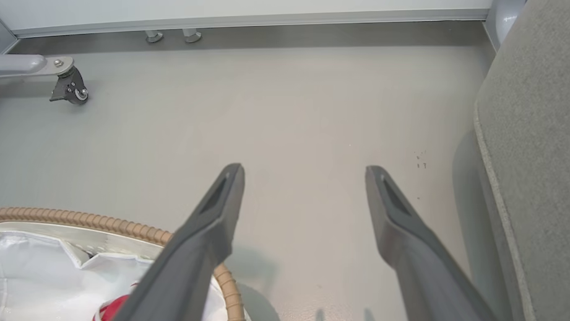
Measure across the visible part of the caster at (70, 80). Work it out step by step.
Real size ≈ 6.3 cm
Edges: (68, 101), (73, 66)
Size in pixels = √((73 - 68)² + (101 - 66)²) = 35 px
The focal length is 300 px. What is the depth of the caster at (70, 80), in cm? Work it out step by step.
Distance from the camera = focal length × real size / size in pixels = 300 × 6.3 / 35 = 54.0 cm
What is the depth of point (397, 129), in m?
0.446
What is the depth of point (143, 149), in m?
0.484
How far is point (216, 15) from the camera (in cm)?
53.8
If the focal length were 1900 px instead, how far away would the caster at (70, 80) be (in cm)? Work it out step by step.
Distance from the camera = focal length × real size / size in pixels = 1900 × 6.3 / 35 = 342.0 cm
